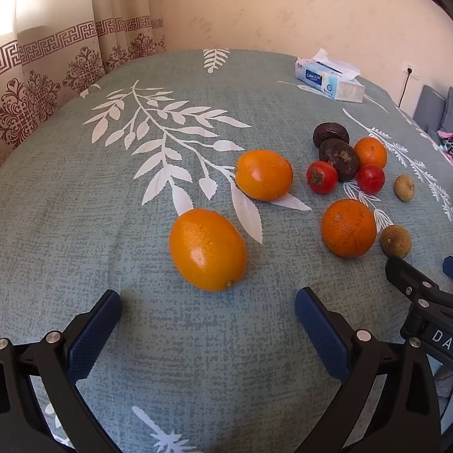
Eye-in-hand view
Measured in 3D, the distance from the tissue box at (317, 74) to the orange at (207, 247) is 40.7 centimeters.
The width across the orange at (207, 247) works out to 3.5 centimeters.
